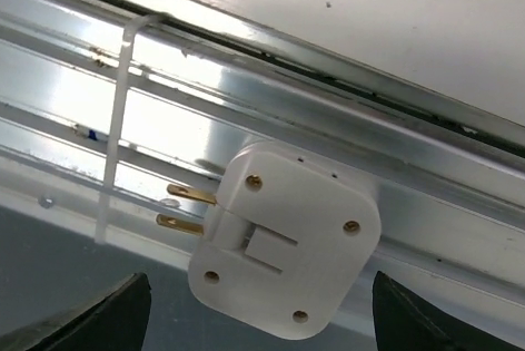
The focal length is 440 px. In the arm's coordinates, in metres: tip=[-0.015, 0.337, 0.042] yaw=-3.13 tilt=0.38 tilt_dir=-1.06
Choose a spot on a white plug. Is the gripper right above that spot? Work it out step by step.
White plug: at (294, 228)
Spot straight below the gripper: (264, 272)
Offset right in the image ≈ 0.010 m
Offset up in the image ≈ 0.017 m
Image right, in the arm's axes = (cos(yaw), sin(yaw)) = (cos(-3.13), sin(-3.13)) = (-1.000, -0.012)
Image up, in the arm's axes = (-sin(yaw), cos(yaw)) = (0.012, -1.000)
Move = offset right · image right + offset up · image up = 0.010 · (-1.000, -0.012) + 0.017 · (0.012, -1.000) = (-0.010, -0.017) m
Goal = tip + move = (-0.015, 0.337) + (-0.010, -0.017) = (-0.025, 0.320) m
Distance to move = √((-0.010)² + (-0.017)²) = 0.01972 m
Lined up (within 0.02 m)? 0.01972 < 0.02, so yes
